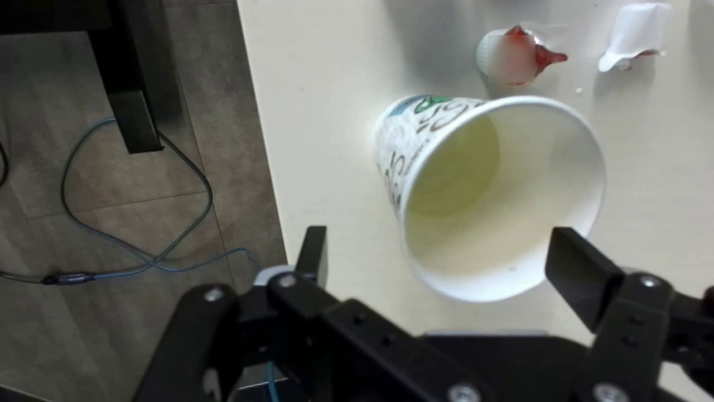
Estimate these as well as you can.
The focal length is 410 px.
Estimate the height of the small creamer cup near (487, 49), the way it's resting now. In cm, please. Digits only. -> 2.9
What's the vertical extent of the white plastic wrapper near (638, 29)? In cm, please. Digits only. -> 1.8
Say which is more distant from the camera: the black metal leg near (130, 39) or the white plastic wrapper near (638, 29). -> black metal leg
